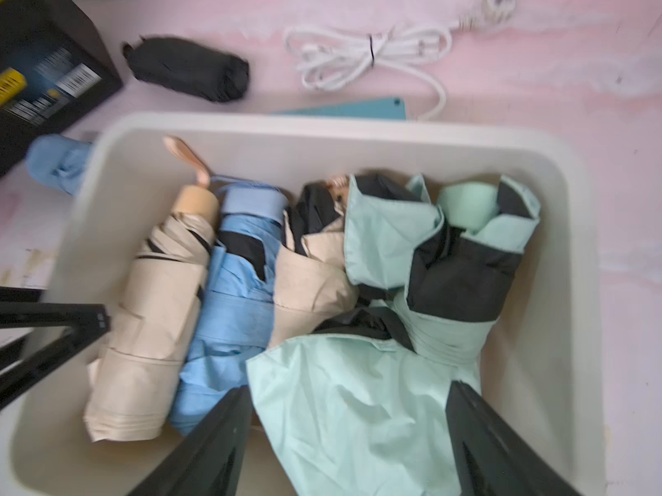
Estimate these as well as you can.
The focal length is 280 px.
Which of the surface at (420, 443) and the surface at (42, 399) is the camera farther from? the surface at (42, 399)
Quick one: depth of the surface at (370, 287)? around 0.188 m
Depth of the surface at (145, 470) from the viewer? around 0.174 m
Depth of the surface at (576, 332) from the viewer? around 0.113 m
